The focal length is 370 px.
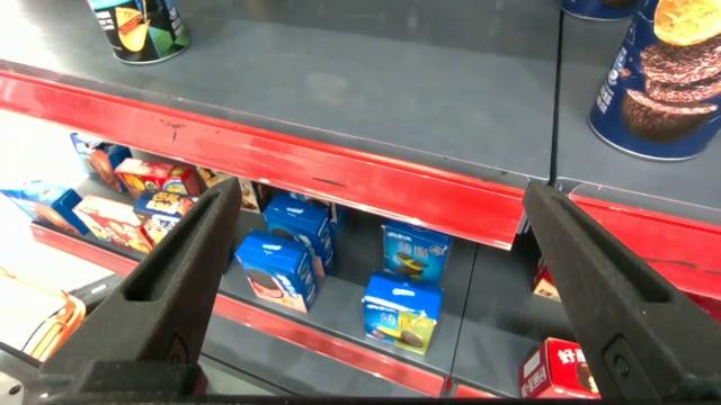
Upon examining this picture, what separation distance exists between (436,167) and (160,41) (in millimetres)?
261

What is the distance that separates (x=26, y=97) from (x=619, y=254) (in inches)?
17.79

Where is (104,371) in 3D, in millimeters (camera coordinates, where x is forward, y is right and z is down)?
(60, -41, 28)

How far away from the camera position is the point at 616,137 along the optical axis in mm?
226

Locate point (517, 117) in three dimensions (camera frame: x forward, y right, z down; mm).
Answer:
(257, 111, -58)

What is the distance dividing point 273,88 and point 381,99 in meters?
0.09

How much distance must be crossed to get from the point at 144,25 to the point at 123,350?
325 millimetres

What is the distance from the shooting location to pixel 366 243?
67.6cm

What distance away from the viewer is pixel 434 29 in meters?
0.34

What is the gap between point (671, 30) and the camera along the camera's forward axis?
17.6cm

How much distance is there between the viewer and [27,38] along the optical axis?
1.188 ft

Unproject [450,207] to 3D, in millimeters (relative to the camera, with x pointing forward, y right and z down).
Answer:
(241, 60, 5)

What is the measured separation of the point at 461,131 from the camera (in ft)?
0.83

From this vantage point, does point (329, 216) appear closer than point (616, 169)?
No

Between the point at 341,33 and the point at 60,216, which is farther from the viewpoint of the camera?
the point at 60,216

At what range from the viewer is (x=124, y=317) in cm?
7.1

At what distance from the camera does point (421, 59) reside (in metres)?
0.31

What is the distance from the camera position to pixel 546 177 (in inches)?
8.70

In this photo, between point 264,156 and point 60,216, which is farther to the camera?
point 60,216

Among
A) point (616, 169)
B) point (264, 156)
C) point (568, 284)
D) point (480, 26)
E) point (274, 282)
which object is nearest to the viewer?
point (568, 284)

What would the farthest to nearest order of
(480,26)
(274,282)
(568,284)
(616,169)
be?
(274,282) > (480,26) > (616,169) > (568,284)

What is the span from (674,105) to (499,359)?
1.474 feet

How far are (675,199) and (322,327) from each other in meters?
0.49
